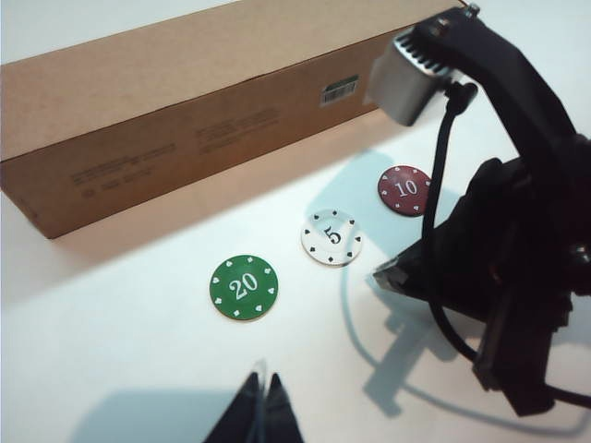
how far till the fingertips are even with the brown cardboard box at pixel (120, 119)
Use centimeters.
13.8
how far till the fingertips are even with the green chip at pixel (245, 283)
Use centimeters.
12.7
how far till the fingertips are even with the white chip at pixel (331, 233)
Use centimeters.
16.1
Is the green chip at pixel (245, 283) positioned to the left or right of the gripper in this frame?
left
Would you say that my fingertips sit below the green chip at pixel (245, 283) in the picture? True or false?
true
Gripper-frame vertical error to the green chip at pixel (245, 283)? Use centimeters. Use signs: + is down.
6.7
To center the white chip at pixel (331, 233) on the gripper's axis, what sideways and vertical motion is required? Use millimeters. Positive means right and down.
[25, 53]
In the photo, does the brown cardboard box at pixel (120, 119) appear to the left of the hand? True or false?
true
